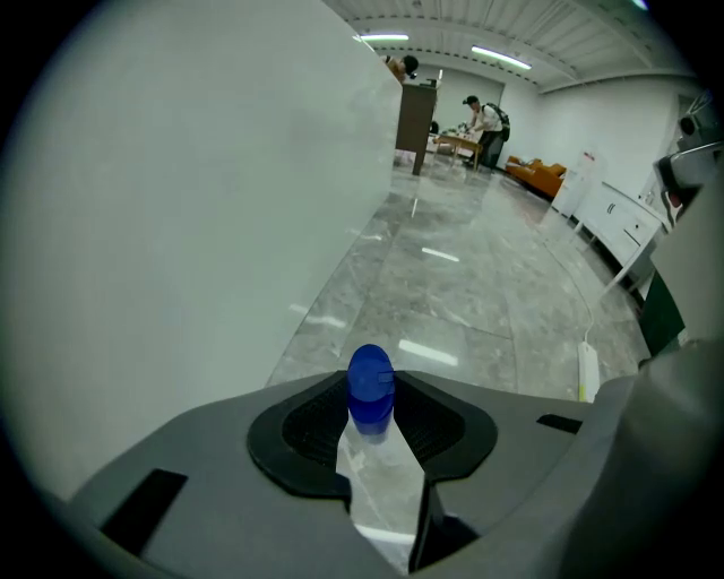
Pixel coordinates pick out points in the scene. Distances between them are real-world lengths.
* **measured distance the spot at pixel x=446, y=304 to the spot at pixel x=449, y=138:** 309 cm
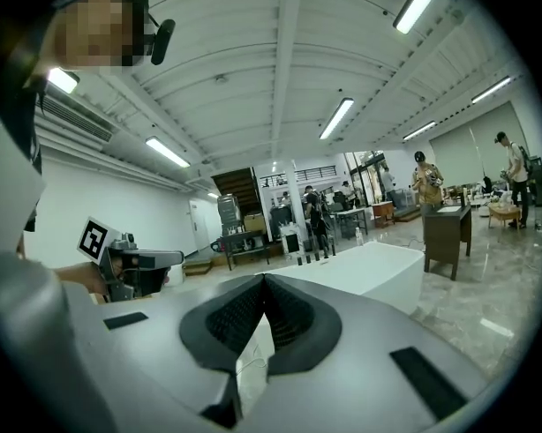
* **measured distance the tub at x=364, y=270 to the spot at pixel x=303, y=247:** 220 cm
